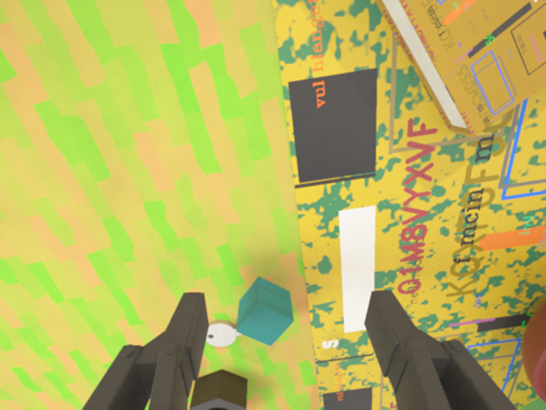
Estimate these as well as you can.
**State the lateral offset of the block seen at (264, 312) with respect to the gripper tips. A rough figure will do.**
0.01 meters left

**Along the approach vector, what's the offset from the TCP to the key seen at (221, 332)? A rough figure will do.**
Approximately 0.02 meters

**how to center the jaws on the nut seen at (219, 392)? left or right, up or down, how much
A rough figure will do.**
0.04 meters left / 0.09 meters down

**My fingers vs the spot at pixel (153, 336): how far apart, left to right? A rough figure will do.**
0.09 meters left

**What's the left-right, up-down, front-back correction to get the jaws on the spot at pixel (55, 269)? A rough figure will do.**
0.13 meters left / 0.00 meters up / 0.03 meters forward

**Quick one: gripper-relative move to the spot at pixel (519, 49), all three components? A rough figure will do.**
0.09 meters right / 0.11 meters up / 0.02 meters forward

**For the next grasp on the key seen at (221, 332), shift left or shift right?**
Left

